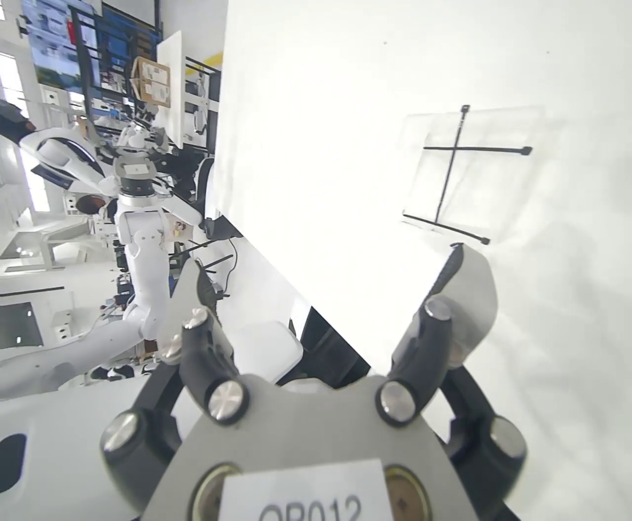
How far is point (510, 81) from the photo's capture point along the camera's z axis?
0.569 ft

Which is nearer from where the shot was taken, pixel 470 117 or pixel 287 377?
pixel 470 117

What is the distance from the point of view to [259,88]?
458 mm

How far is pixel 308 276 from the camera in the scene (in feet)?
1.218

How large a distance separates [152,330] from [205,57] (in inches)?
120.19

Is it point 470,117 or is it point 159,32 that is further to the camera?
point 159,32

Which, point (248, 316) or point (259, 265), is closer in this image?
point (259, 265)

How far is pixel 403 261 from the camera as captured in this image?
249 millimetres

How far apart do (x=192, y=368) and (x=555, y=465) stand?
0.268 m

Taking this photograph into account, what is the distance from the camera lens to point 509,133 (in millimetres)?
176

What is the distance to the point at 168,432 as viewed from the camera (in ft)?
0.225

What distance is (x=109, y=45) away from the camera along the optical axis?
3.037m

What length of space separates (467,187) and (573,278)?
0.098 metres

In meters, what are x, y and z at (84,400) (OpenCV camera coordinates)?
(-0.401, 0.259, 0.366)

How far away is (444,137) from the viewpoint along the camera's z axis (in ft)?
0.693

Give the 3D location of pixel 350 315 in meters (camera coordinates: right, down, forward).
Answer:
(0.043, 0.092, 0.310)

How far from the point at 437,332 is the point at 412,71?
26.7 centimetres
